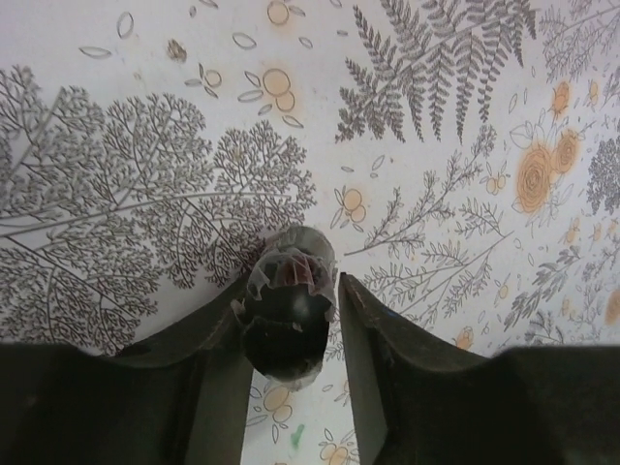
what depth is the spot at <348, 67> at About 6.2 inches.
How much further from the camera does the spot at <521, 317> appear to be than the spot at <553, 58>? About 1.5 inches.
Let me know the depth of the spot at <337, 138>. About 6.3 inches.
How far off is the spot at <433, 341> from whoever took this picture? About 3.3 inches.
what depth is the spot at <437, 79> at About 7.3 inches.
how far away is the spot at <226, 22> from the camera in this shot About 5.1 inches.
